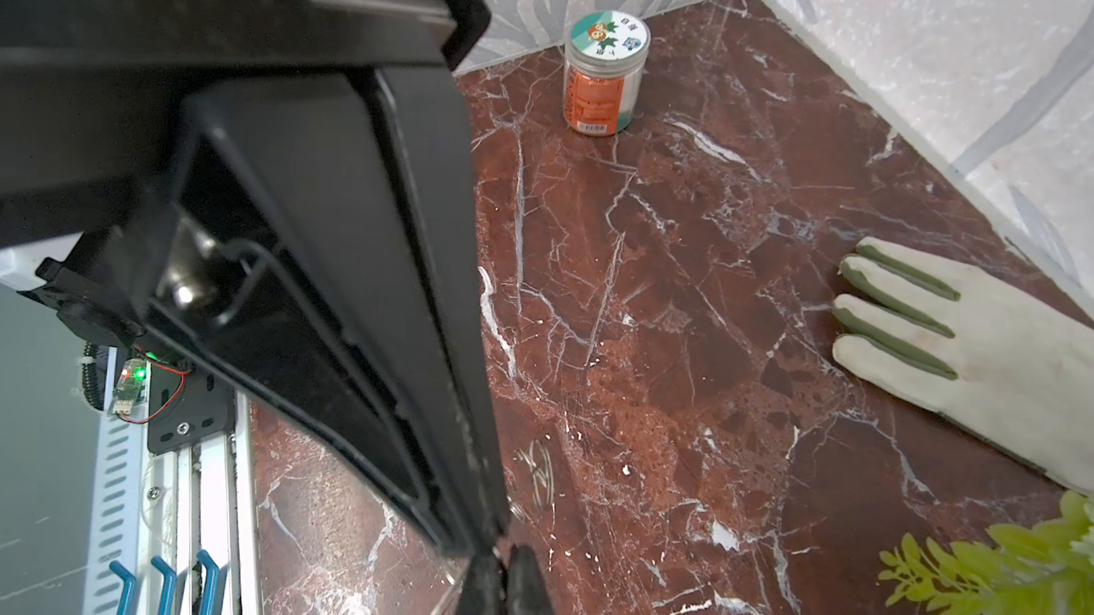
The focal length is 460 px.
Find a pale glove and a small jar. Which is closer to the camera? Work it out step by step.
Pale glove: pixel (963, 344), depth ≈ 36.8 cm
Small jar: pixel (606, 48), depth ≈ 45.5 cm
Compare the depths: 36.8 < 45.5
Answer: pale glove
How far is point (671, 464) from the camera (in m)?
0.360
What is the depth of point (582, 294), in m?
0.433
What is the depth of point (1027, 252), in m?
0.421
